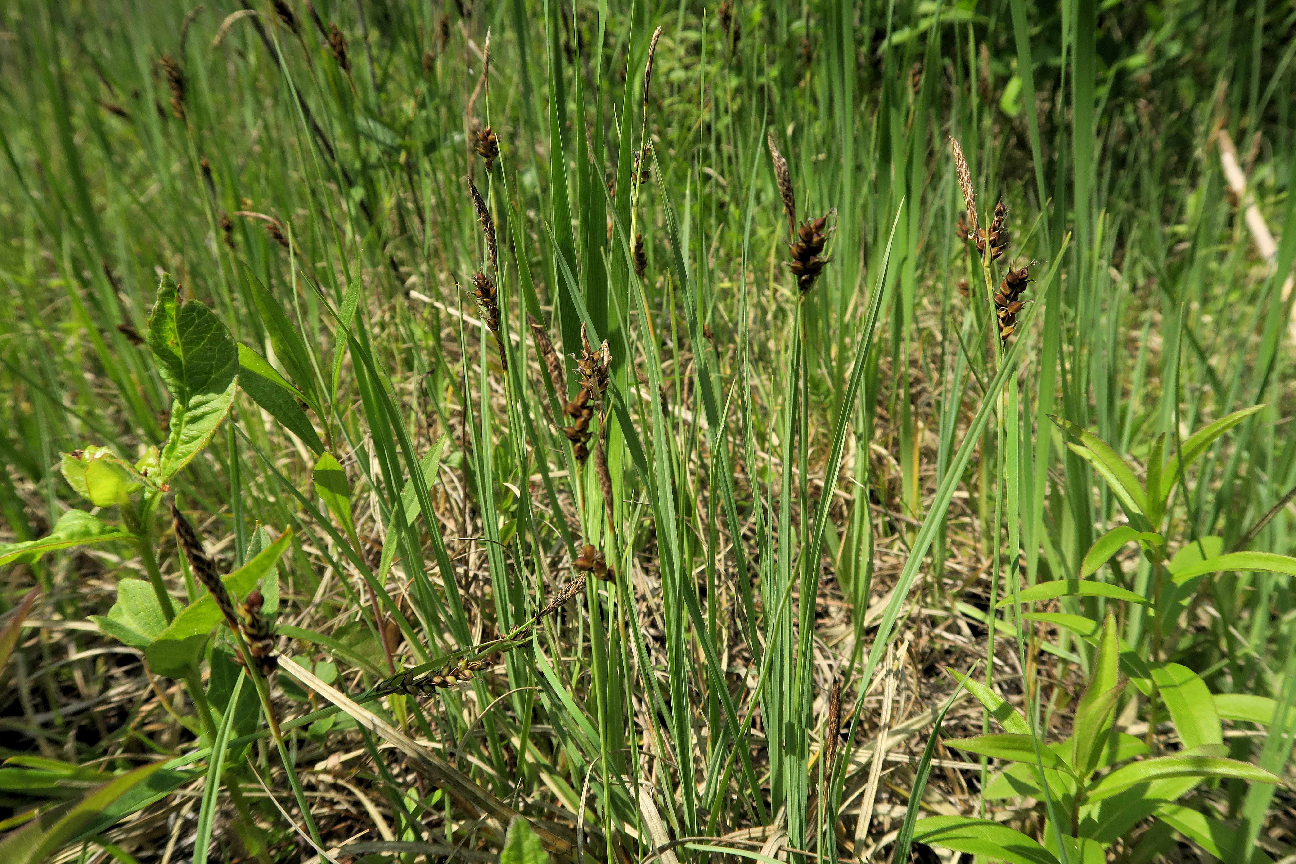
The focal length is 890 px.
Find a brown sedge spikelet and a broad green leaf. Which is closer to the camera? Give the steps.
Brown sedge spikelet: pixel (202, 565), depth ~ 15.7 cm
Broad green leaf: pixel (192, 372), depth ~ 22.0 cm
Depths: 15.7 < 22.0
Answer: brown sedge spikelet
